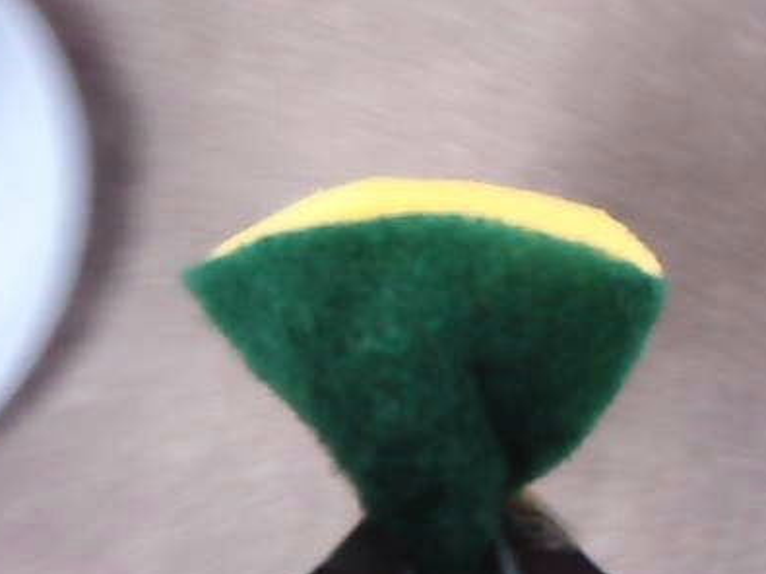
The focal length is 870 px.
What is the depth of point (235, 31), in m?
0.29
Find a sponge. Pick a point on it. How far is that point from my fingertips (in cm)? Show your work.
Where the fingertips would meet: pixel (452, 488), depth ≈ 13.4 cm
Sponge: pixel (452, 326), depth ≈ 9.9 cm
Forward = object depth - fingertip depth = 9.9 - 13.4 = -3.5 cm
Right of the fingertips ≈ 0.0 cm
Down from the fingertips ≈ -2.5 cm
Straight-line distance = √(forward² + right² + down²) = √((-3.5)² + 0.0² + (-2.5)²) = 4.3 cm
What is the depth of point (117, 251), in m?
0.28
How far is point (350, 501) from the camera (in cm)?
26.7
